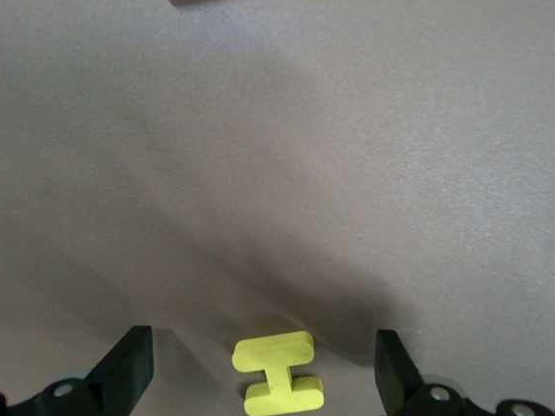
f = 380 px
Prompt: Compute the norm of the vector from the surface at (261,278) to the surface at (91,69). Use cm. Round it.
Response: 10

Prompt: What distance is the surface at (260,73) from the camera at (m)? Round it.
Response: 0.13

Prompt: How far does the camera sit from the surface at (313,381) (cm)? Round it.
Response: 15

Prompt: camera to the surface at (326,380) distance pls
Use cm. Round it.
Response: 15

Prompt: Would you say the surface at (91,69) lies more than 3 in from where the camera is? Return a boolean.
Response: True

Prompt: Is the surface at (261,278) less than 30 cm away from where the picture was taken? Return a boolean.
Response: True

